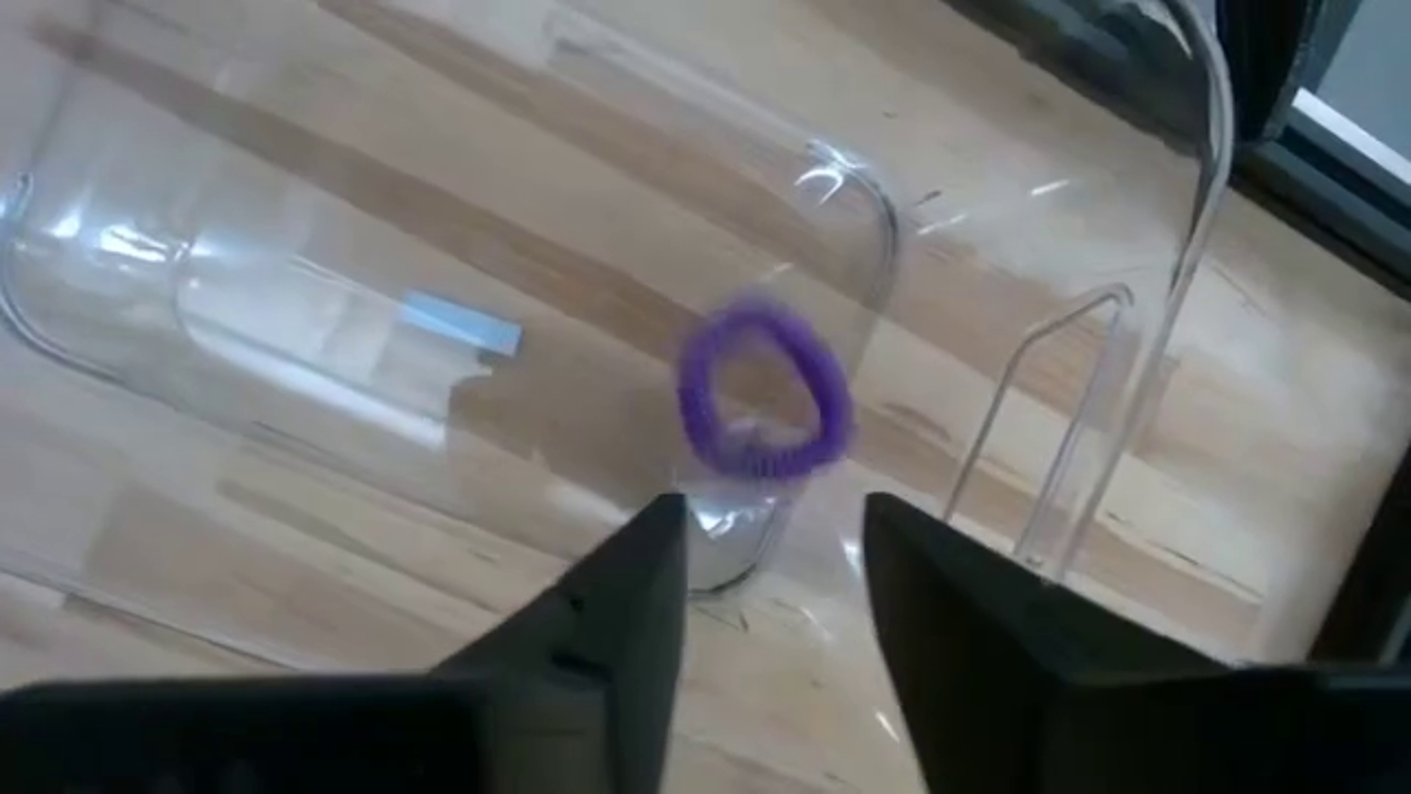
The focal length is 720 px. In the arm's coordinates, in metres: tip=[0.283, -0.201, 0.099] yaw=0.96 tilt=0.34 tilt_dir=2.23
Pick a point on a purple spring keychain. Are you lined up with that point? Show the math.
Purple spring keychain: at (741, 459)
Where the gripper would land: (711, 448)
Offset right in the image ≈ 0.010 m
Offset up in the image ≈ -0.004 m
Image right, in the arm's axes = (cos(yaw), sin(yaw)) = (cos(0.96), sin(0.96)) = (0.574, 0.819)
Image up, in the arm's axes = (-sin(yaw), cos(yaw)) = (-0.819, 0.574)
Move = offset right × image right + offset up × image up = 0.010 × (0.574, 0.819) + (-0.004) × (-0.819, 0.574) = (0.009, 0.006) m
New position = tip + move = (0.283, -0.201) + (0.009, 0.006) = (0.292, -0.195) m
Distance to move = √(0.009² + 0.006²) = 0.011 m
Lined up (within 0.02 m)? 0.011 < 0.02, so yes
